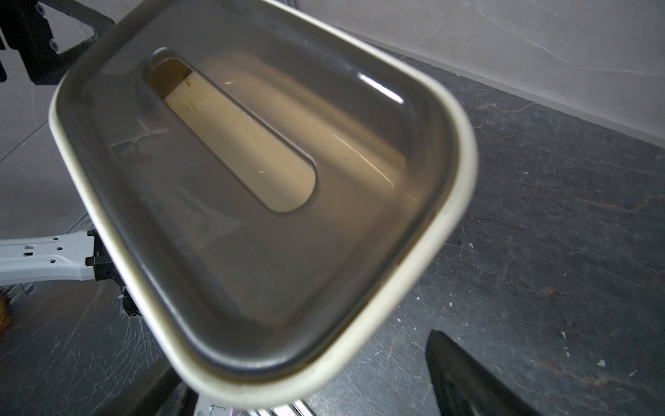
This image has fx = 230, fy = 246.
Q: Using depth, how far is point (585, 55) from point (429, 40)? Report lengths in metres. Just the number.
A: 0.287
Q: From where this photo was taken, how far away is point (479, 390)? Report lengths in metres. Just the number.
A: 0.066
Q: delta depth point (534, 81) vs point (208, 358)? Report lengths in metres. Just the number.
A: 0.419
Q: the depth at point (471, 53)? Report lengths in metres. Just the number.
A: 0.529
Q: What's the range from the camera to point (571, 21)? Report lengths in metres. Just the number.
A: 0.397
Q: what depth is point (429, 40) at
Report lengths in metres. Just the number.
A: 0.566
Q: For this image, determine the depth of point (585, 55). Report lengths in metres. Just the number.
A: 0.413
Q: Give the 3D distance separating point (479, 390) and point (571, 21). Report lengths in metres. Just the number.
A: 0.611
